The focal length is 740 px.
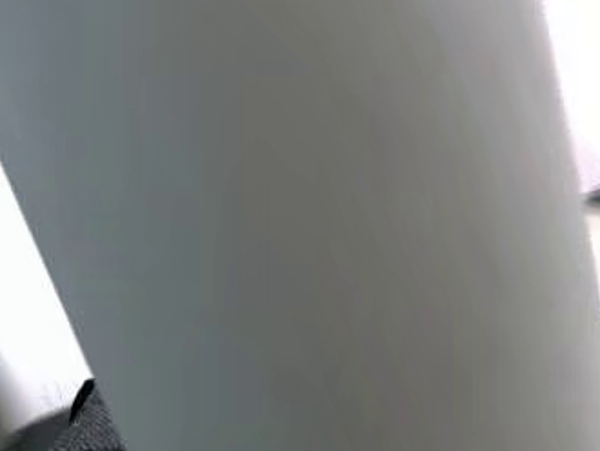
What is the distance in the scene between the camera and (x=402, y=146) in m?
0.05

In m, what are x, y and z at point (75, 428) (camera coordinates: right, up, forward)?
(-0.023, -0.021, 0.074)

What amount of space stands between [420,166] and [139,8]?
20 mm

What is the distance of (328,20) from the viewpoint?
46 mm

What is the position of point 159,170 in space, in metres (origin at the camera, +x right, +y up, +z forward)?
(-0.009, 0.004, 0.048)

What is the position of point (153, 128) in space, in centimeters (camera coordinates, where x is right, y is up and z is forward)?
(-0.9, 0.6, 4.8)

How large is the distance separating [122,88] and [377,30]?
0.054 feet

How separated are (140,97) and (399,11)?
0.02 metres

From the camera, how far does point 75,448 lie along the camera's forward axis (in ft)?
0.23

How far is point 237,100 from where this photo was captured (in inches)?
1.83

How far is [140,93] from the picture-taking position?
47mm

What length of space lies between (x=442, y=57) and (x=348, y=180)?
0.01 metres

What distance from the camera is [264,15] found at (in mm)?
45

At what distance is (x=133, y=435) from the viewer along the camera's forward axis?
56 millimetres

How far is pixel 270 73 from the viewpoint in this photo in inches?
1.81

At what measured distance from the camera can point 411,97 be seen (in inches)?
1.90

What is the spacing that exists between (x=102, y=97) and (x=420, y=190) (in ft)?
0.07
